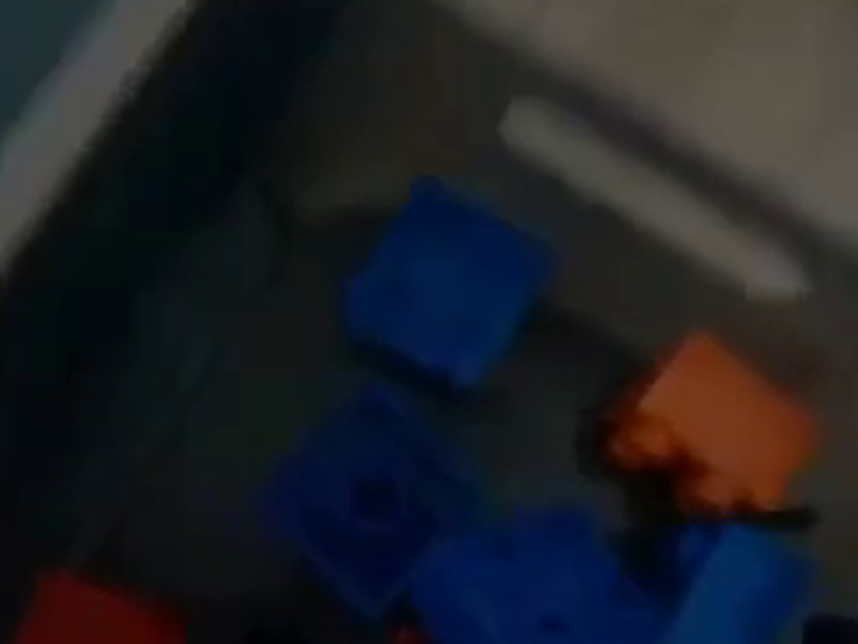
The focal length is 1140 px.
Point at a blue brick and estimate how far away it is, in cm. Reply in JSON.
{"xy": [446, 288], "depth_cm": 21.7}
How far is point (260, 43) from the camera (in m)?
0.23
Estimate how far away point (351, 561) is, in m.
0.21
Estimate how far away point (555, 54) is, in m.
0.25
